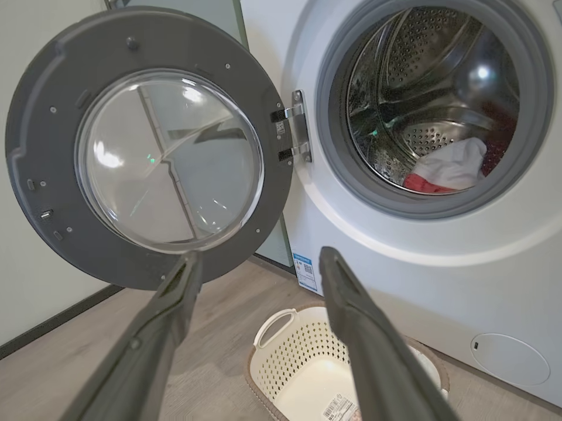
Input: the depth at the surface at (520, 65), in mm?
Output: Around 323 mm
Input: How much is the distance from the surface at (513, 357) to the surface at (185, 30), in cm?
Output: Around 72.5 cm
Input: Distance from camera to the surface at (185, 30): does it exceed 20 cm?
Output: Yes
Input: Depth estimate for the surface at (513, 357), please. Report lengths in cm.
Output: Around 47.9 cm
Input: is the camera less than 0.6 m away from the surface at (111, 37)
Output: Yes
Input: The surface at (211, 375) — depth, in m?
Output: Around 0.643 m
